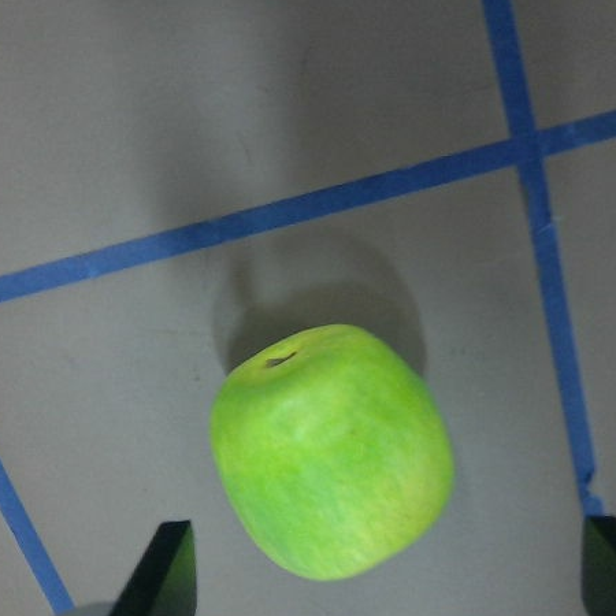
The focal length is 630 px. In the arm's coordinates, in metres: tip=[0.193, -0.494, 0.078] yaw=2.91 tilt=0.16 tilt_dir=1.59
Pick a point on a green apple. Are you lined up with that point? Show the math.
Green apple: pixel (333, 453)
Spot straight below the gripper: (371, 463)
Error right in the picture ≈ -0.011 m
Error up in the picture ≈ 0.004 m
Picture right, in the arm's axes = (cos(yaw), sin(yaw)) = (cos(2.91), sin(2.91)) = (-0.973, 0.230)
Picture up, in the arm's axes = (-sin(yaw), cos(yaw)) = (-0.230, -0.973)
Move = error right × picture right + error up × picture up = -0.011 × (-0.973, 0.230) + 0.004 × (-0.230, -0.973) = (0.010, -0.006) m
New position = tip + move = (0.193, -0.494) + (0.010, -0.006) = (0.203, -0.500) m
Length of the move = √(0.010² + (-0.006)²) = 0.012 m
Lined up (within 0.02 m)? 0.012 < 0.02, so yes
